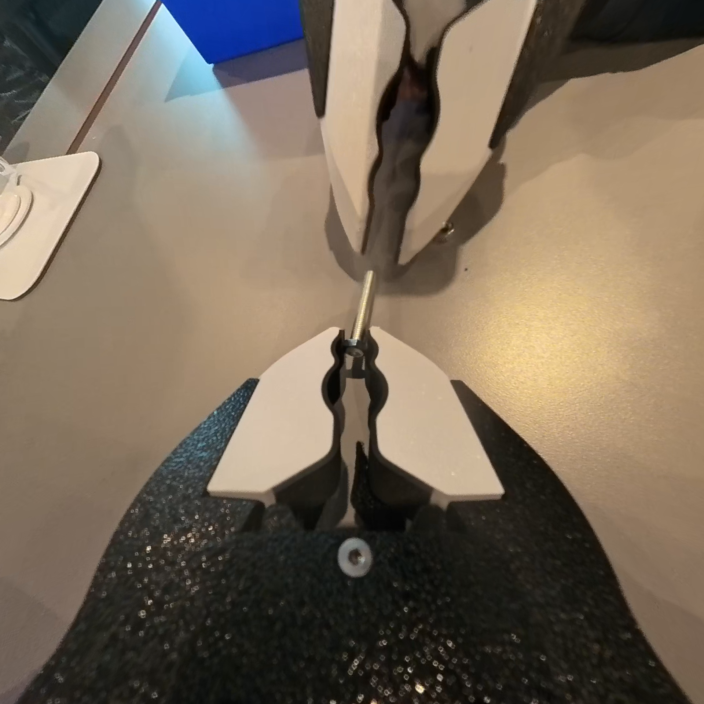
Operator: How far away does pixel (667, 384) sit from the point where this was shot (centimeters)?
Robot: 10.9 centimeters
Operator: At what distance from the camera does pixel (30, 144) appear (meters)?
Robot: 0.372 meters
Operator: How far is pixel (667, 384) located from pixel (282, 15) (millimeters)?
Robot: 359 millimeters
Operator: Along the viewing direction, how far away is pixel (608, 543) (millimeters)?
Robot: 101 millimeters
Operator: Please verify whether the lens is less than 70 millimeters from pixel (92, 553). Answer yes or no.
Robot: No
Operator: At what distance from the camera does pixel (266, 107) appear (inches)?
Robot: 9.5 inches
